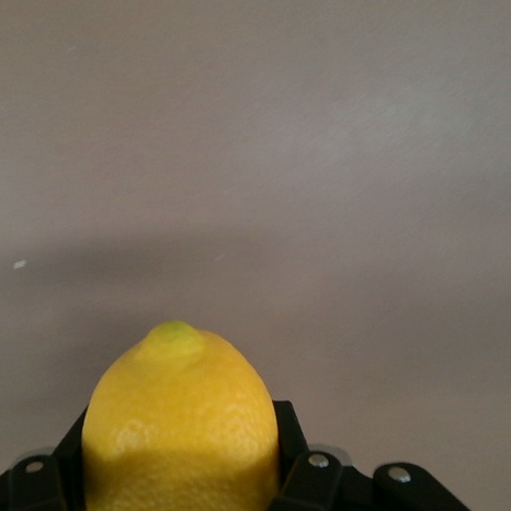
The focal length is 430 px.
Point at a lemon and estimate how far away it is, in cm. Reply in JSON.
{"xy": [179, 439], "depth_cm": 11.0}
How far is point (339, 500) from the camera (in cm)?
10.2
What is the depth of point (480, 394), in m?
0.286
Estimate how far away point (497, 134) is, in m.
0.259
